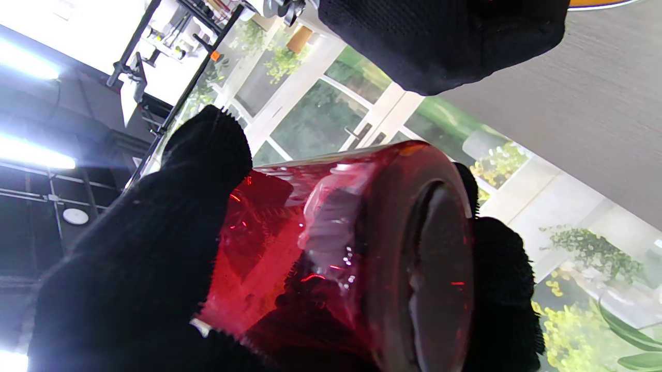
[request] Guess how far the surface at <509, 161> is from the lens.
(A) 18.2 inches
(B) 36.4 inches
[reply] (A)
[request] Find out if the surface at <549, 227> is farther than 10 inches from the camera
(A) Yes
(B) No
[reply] (A)
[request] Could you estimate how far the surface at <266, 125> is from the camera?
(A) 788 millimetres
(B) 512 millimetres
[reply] (A)
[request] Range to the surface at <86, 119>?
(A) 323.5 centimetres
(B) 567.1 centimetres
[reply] (A)
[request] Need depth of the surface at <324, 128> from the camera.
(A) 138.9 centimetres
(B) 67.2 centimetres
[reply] (B)
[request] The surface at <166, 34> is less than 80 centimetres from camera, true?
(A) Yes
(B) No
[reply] (B)
